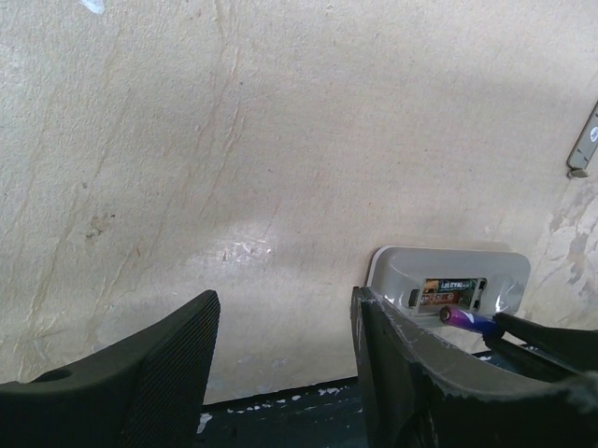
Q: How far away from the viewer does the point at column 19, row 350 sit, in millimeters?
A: roughly 159 millimeters
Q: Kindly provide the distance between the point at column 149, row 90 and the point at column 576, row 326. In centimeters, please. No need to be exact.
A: roughly 40 centimeters
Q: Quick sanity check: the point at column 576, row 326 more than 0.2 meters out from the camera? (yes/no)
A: yes
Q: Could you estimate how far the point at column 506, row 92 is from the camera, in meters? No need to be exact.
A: roughly 0.24 meters
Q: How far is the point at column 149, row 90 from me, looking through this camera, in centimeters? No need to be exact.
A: roughly 16 centimeters
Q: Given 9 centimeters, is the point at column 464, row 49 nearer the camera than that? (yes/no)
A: no
